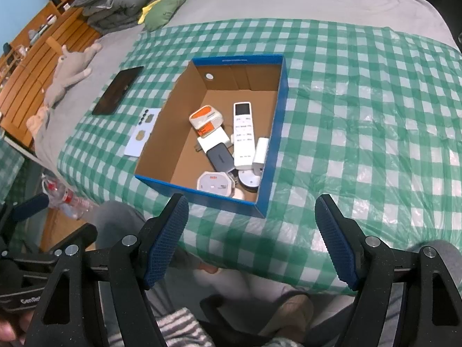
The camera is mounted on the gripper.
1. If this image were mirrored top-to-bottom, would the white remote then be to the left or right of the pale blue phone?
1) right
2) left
1
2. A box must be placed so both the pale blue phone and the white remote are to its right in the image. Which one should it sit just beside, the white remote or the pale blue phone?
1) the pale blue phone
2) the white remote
1
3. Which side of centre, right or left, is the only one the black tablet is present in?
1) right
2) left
2
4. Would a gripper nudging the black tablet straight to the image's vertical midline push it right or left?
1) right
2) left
1
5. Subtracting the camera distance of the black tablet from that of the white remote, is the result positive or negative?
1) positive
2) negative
2
